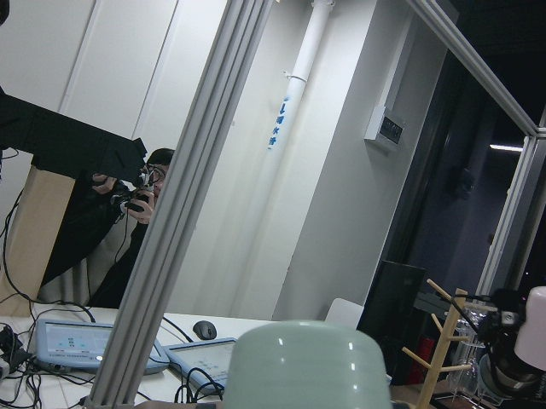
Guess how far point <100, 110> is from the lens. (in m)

I'd estimate 2.32 m.

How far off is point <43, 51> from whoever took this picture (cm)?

Looks like 210 cm.

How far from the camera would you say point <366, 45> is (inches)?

Approximately 102 in.

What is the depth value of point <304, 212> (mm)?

2590 mm from the camera.

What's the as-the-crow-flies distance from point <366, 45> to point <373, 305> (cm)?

Roughly 205 cm.

